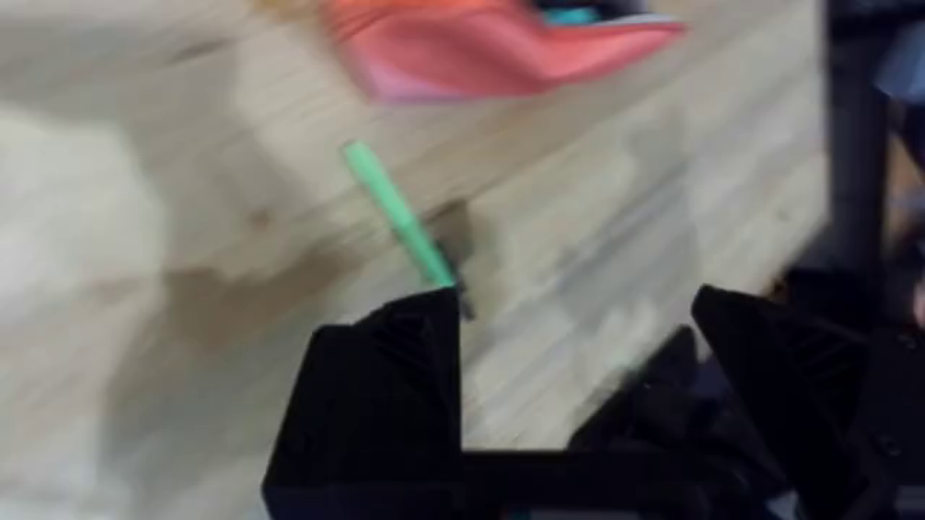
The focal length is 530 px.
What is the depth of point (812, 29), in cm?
66.6
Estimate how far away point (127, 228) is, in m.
0.24
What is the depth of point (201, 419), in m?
0.27
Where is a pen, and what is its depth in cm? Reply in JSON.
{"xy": [395, 207], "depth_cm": 31.8}
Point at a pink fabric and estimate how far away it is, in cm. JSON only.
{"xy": [477, 42], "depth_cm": 26.1}
